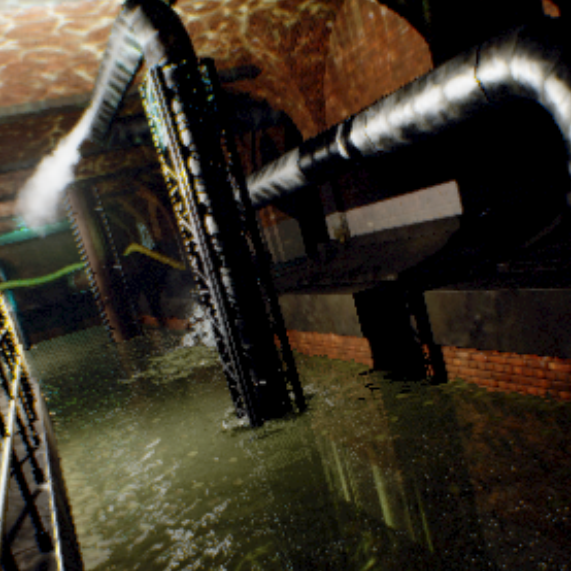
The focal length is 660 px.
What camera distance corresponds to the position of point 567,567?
6.97m

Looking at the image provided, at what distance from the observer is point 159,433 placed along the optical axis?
25027 millimetres

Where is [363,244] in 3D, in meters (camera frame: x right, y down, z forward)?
(1.66, -0.76, 13.98)

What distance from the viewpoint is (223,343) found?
30.0ft

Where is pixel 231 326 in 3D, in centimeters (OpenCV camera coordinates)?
(-67, 58, 838)

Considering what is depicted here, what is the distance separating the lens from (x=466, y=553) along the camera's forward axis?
29.3 ft

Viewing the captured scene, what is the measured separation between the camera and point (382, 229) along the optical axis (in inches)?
525

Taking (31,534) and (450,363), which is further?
(450,363)

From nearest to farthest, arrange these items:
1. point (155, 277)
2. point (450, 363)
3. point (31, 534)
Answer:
point (31, 534), point (450, 363), point (155, 277)

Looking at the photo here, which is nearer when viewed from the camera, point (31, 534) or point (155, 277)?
point (31, 534)

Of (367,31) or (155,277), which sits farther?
(155,277)

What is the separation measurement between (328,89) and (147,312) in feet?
53.8

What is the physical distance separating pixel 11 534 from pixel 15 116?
414 inches

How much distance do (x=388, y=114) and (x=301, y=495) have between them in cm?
497

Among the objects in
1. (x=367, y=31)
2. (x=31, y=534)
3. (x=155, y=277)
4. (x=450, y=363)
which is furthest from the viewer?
(x=155, y=277)

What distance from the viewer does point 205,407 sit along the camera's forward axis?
23146mm

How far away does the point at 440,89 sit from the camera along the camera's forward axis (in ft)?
21.0

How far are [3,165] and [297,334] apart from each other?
898 cm

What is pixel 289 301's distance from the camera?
1253 centimetres

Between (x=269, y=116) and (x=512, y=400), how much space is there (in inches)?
451

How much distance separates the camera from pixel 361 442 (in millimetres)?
11323

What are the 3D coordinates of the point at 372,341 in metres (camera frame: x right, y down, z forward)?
(1.33, 0.91, 9.98)

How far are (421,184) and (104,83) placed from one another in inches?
221
